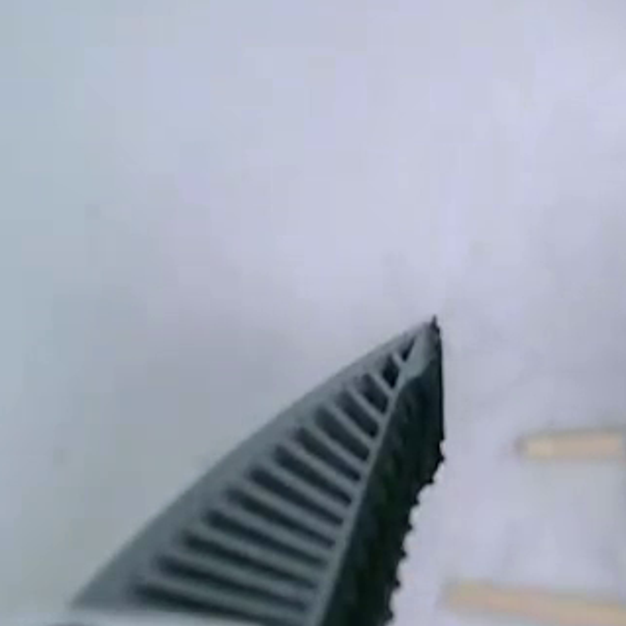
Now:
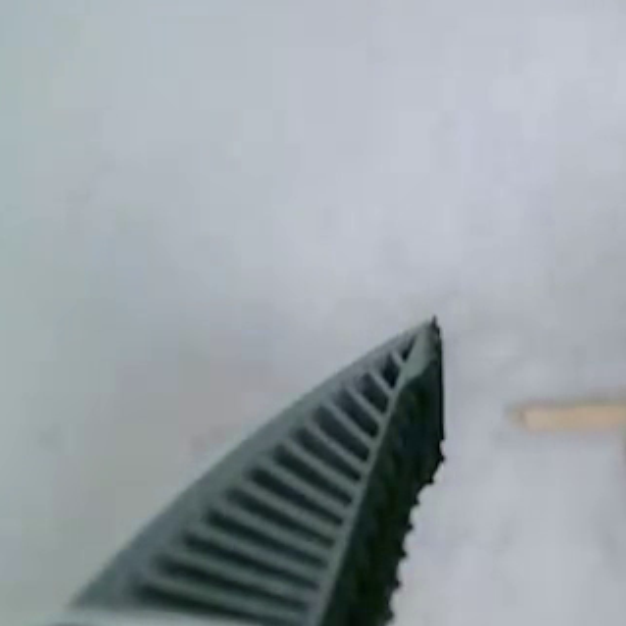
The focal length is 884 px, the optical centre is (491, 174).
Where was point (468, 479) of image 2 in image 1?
[470, 490]
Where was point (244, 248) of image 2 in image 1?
[244, 258]
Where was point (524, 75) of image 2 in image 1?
[527, 90]
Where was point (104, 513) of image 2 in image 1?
[99, 525]
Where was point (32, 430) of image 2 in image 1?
[25, 440]
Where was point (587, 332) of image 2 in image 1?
[589, 349]
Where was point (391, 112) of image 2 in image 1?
[393, 125]
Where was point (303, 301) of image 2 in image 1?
[303, 313]
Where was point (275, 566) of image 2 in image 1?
on the gripper
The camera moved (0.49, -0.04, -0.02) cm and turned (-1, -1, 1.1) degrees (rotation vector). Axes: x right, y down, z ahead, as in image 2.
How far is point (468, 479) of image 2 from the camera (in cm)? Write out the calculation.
Match in image 1: (470, 490)
Lens distortion: small
With the camera's turn undone = (470, 490) rotated by (1, 1, -1.1) degrees = (491, 473)
Shift in x = 491 - 468 = 23 px
Pixels from centre = 491 - 491 = 0 px
Depth = (focal length * move right - pixels from centre * move ahead) / shift = (884 * 0.49 - 0 * (-0.02)) / 23 = (433.16 - 0) / 23 = 433.16 / 23 = 18.8 cm
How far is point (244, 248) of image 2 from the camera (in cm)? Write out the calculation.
Match in image 1: (244, 258)
Lens distortion: small
With the camera's turn undone = (244, 258) rotated by (1, 1, -1.1) degrees = (262, 247)
Shift in x = 262 - 244 = 18 px
Pixels from centre = 262 - 491 = -229 px
Depth = (focal length * move right - pixels from centre * move ahead) / shift = (884 * 0.49 - (-229) * (-0.02)) / 18 = (433.16 - 4.58) / 18 = 428.58 / 18 = 23.8 cm
